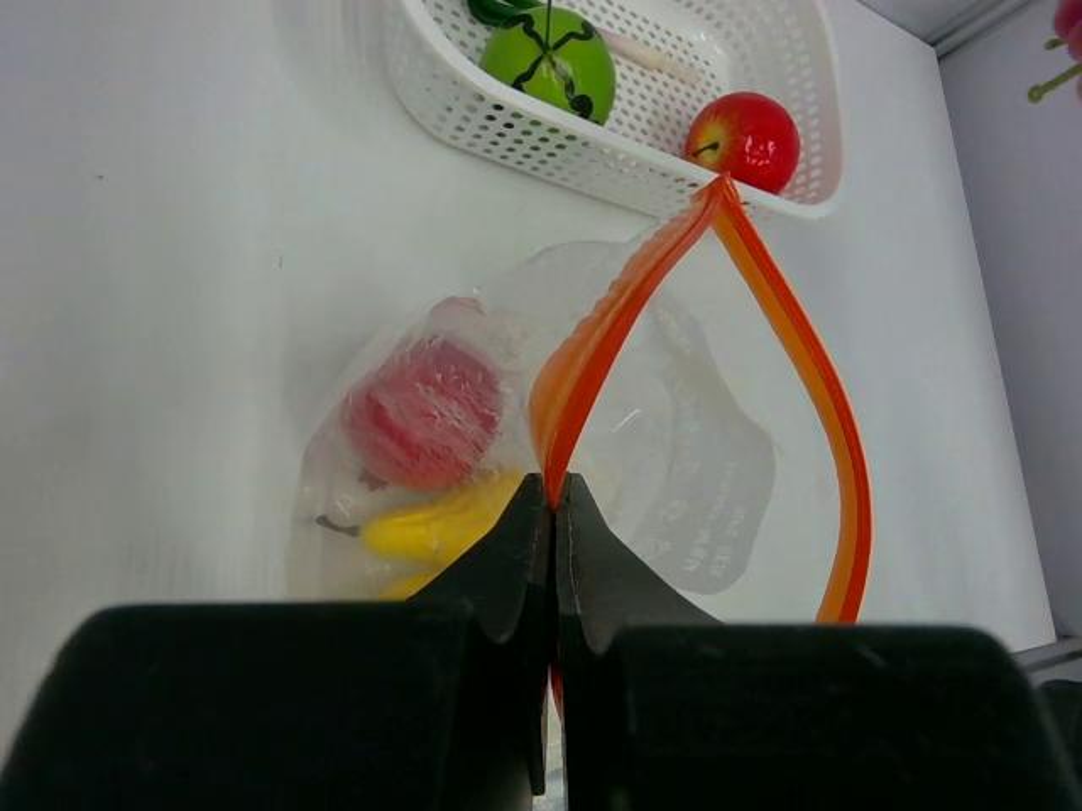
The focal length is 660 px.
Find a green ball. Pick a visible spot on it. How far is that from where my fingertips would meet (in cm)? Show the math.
Where the fingertips would meet: at (553, 491), depth ≈ 14.9 cm
Green ball: at (572, 76), depth ≈ 36.6 cm
Forward = object depth - fingertip depth = 36.6 - 14.9 = 21.7 cm
Right of the fingertips ≈ 1.2 cm
Down from the fingertips ≈ -20.3 cm
Total distance = sqrt(forward^2 + right^2 + down^2) = sqrt(21.7^2 + 1.2^2 + (-20.3)^2) = 29.7 cm
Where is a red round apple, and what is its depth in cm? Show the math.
Location: (746, 136)
Edges: (697, 116), (799, 158)
Apparent size = sqrt((799 - 697)^2 + (158 - 116)^2) = 110 px
True size ≈ 7.9 cm
Distance = focal length * true size / apparent size = 660 * 7.9 / 110 = 47.4 cm
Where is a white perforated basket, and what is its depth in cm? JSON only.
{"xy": [768, 46], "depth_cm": 54.3}
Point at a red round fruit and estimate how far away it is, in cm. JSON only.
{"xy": [423, 414], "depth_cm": 30.8}
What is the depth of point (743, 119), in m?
0.458
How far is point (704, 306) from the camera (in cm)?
49.5
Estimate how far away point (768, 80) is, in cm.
54.6
